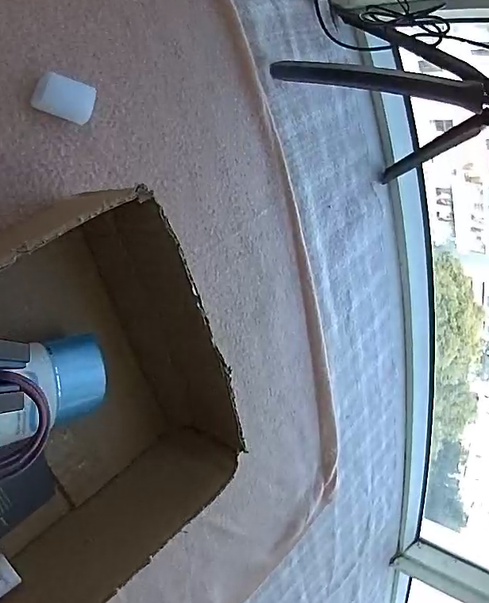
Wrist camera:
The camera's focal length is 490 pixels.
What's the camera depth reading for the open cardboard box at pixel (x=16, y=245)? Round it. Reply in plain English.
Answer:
The z-distance from the camera to the open cardboard box at pixel (x=16, y=245) is 17 cm.
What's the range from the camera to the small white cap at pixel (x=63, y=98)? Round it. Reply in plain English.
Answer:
The distance from the camera to the small white cap at pixel (x=63, y=98) comes out to 22 cm.
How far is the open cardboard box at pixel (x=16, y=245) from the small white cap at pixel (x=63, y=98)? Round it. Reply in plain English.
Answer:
The distance of the open cardboard box at pixel (x=16, y=245) from the small white cap at pixel (x=63, y=98) is about 9 cm.
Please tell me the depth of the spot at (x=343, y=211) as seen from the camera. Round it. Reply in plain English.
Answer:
In this image, the depth of the spot at (x=343, y=211) is roughly 44 cm.
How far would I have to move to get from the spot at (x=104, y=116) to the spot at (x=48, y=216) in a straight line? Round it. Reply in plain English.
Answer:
The distance of the spot at (x=104, y=116) from the spot at (x=48, y=216) is about 8 cm.
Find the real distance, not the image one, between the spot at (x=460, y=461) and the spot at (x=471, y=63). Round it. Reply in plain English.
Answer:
Measured point to point, the spot at (x=460, y=461) and the spot at (x=471, y=63) are 56 cm apart.
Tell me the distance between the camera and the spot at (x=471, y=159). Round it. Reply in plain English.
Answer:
Measured from the camera, the spot at (x=471, y=159) is 48 cm away.
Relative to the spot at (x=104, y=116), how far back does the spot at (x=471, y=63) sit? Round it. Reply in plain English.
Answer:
Depth-wise, the spot at (x=471, y=63) exceeds the spot at (x=104, y=116) by 13 cm.
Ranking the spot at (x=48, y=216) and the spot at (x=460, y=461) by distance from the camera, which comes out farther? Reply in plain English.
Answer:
Ranking the spot at (x=48, y=216) and the spot at (x=460, y=461) by depth, the farther comes out as the spot at (x=460, y=461).
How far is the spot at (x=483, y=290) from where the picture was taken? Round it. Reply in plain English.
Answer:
The range from the camera to the spot at (x=483, y=290) is 54 cm.
